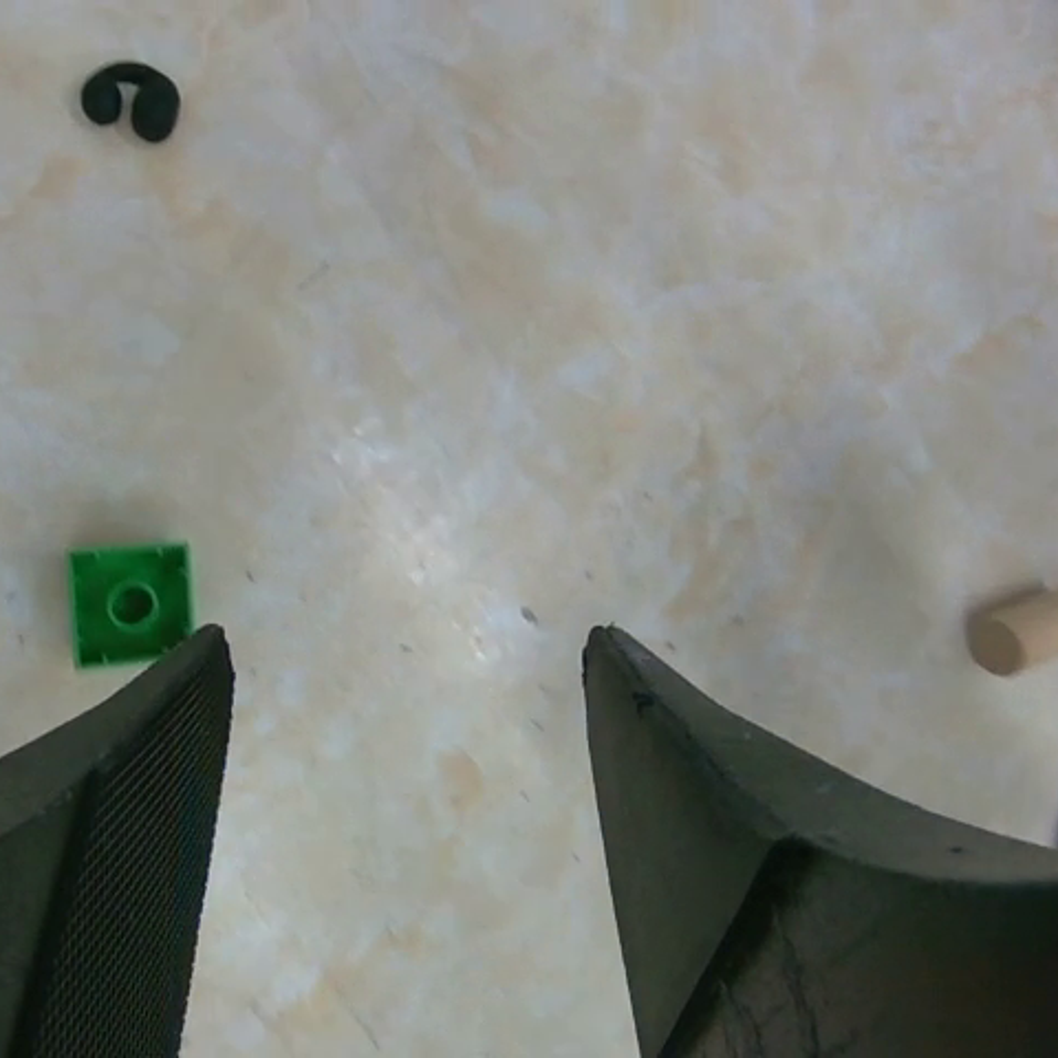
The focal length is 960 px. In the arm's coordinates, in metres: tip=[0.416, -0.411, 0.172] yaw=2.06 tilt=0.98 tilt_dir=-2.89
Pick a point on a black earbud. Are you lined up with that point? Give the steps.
Black earbud: at (157, 98)
Spot straight below the gripper: (251, 628)
Error right in the picture ≈ -0.032 m
Error up in the picture ≈ 0.151 m
Picture right, in the arm's axes = (cos(yaw), sin(yaw)) = (cos(2.06), sin(2.06)) = (-0.470, 0.883)
Picture up, in the arm's axes = (-sin(yaw), cos(yaw)) = (-0.883, -0.470)
Move = error right * picture right + error up * picture up = -0.032 * (-0.470, 0.883) + 0.151 * (-0.883, -0.470) = (-0.118, -0.099) m
New position = tip + move = (0.416, -0.411) + (-0.118, -0.099) = (0.298, -0.510) m
Length of the move = sqrt((-0.118)^2 + (-0.099)^2) = 0.154 m
Lined up (within 0.02 m)? 0.154 >= 0.02, so no
